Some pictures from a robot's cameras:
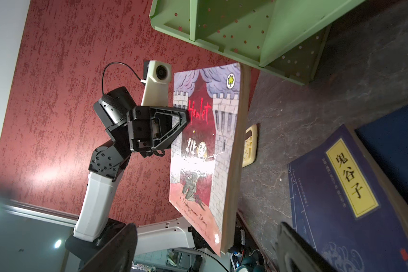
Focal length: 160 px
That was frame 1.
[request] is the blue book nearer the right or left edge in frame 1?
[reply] right
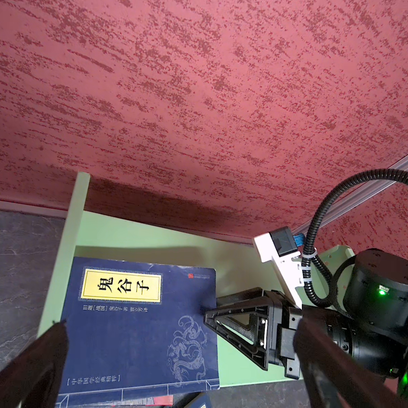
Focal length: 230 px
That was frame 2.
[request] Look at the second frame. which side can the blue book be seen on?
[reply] left
